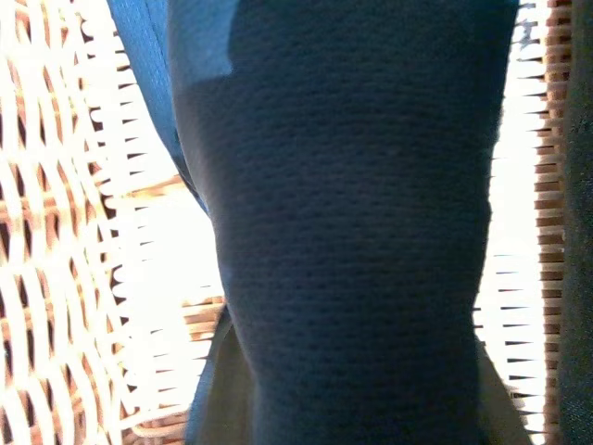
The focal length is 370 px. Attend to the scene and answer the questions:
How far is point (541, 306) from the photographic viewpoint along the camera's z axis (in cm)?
14.9
